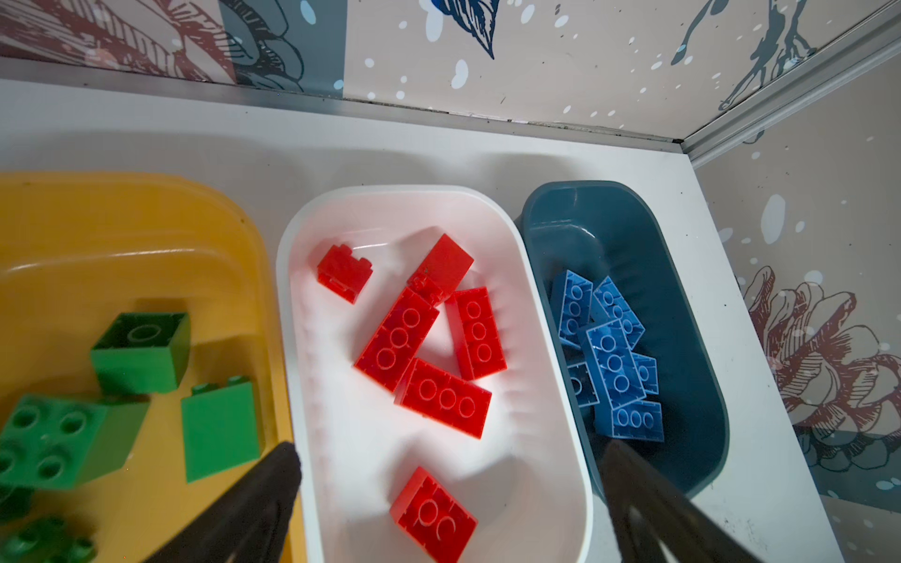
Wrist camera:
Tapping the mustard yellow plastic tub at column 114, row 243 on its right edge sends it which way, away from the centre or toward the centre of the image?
away from the centre
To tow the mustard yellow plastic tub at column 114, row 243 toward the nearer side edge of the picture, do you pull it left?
yes
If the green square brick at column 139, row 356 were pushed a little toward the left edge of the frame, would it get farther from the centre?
yes
